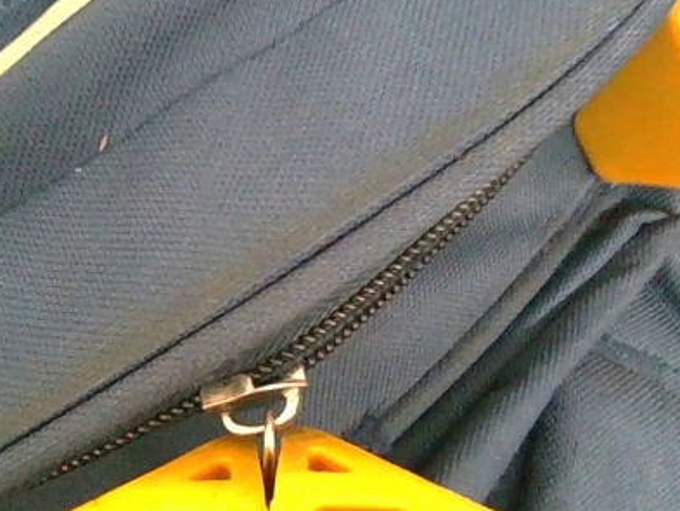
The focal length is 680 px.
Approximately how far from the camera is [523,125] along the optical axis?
0.105 metres

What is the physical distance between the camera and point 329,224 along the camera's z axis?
95mm

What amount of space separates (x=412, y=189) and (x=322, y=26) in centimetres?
2.9

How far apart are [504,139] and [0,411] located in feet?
0.272

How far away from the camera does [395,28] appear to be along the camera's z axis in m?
0.103

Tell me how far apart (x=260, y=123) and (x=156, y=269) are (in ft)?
0.086

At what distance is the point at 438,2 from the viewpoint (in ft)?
0.343

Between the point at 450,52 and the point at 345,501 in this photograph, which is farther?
the point at 450,52

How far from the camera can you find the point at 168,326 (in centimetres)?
9.1

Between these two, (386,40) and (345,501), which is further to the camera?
(386,40)

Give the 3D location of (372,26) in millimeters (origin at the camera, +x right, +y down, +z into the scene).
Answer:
(5, -35, 102)

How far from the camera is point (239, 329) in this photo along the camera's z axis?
0.305 ft

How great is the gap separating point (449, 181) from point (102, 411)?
0.059 m

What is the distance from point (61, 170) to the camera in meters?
0.099

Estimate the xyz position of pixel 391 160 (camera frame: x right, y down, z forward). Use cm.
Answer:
(0.7, -1.4, 9.8)

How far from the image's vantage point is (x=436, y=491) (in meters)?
0.077

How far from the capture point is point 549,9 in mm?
106

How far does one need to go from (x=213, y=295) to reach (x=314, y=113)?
1.20 inches

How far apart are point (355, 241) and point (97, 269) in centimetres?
3.7

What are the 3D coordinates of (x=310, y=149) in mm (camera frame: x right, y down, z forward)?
(-4, -15, 97)
